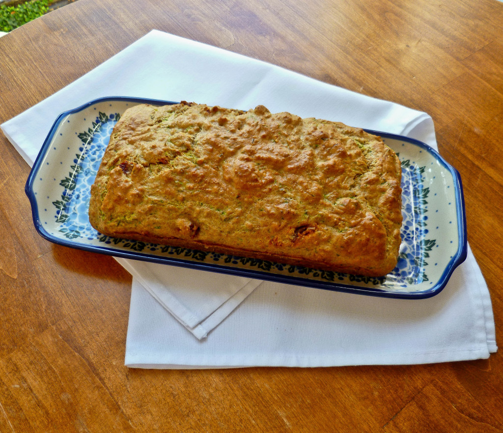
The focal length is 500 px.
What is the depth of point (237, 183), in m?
0.349
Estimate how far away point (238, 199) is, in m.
0.349
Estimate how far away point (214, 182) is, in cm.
35.2
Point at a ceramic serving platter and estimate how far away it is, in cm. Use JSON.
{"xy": [418, 227], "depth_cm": 39.3}
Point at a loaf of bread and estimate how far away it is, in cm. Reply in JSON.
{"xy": [252, 187], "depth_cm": 34.9}
